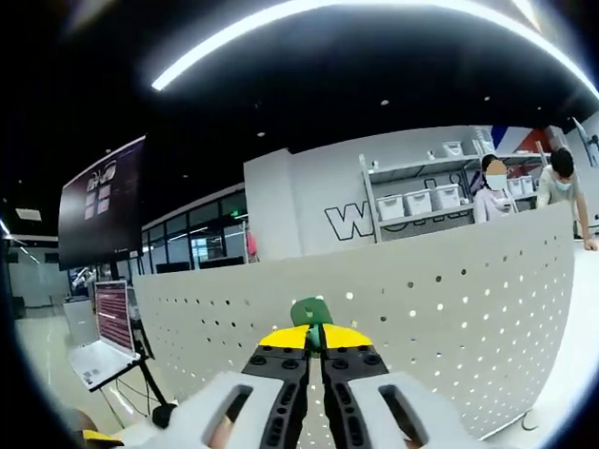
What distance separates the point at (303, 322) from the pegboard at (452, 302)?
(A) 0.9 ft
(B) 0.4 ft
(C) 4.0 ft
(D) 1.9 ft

(B) 0.4 ft

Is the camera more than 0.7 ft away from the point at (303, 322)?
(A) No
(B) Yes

(A) No

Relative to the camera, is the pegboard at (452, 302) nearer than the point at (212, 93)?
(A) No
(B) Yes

(B) Yes

